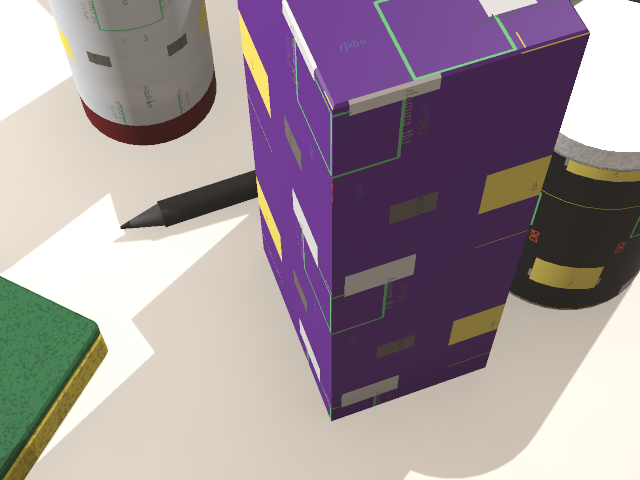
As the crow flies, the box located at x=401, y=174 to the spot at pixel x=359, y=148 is 21 millimetres.
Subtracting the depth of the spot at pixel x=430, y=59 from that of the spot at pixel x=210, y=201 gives 205 millimetres.
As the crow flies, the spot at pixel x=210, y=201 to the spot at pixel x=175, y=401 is 87 millimetres.
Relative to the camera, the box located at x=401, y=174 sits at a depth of 279 millimetres.
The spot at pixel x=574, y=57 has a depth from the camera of 261 millimetres.
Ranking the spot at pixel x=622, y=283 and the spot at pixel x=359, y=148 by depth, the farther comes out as the spot at pixel x=622, y=283.
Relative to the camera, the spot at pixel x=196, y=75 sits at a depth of 462 millimetres.
